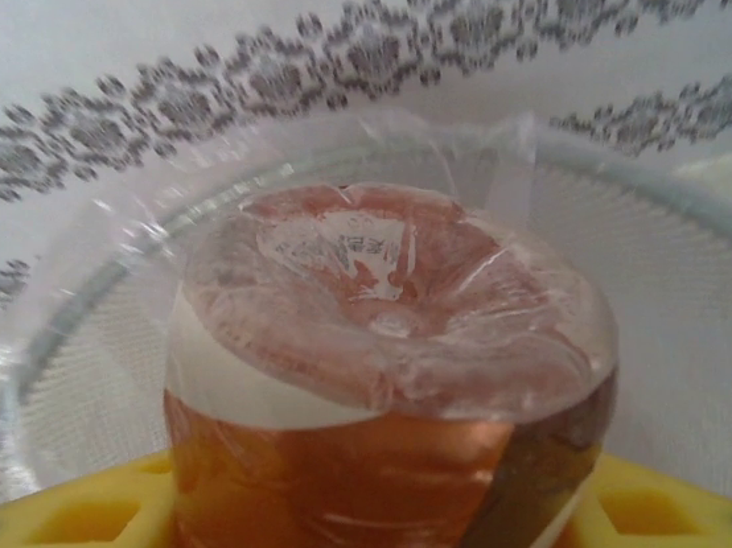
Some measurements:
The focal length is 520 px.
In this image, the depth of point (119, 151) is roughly 33.4 cm.
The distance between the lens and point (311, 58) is 29.4 cm.
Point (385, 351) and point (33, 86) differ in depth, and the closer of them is point (385, 351).
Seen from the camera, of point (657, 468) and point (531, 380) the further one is point (657, 468).
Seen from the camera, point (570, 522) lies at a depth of 6.5 cm.
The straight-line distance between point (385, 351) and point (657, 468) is 21.0 cm.
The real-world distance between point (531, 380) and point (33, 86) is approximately 32.2 cm.
